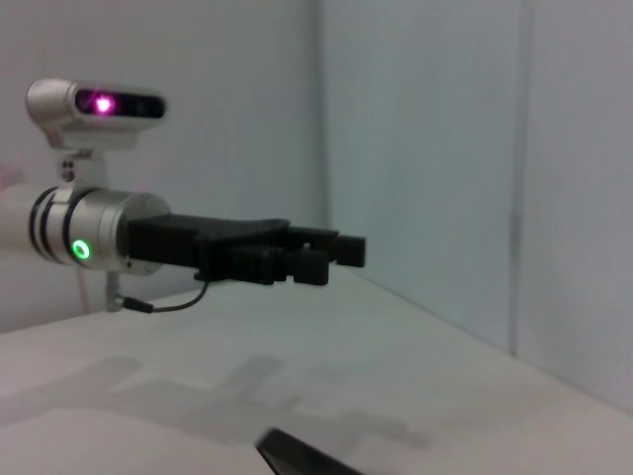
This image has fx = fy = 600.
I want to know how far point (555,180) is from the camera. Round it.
56 centimeters.
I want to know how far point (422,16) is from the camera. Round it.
69 centimeters.
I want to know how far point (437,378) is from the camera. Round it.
62 centimeters.
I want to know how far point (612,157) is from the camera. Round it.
51 centimeters.
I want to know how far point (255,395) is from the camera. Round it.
59 centimeters.
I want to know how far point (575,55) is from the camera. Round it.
52 centimeters.
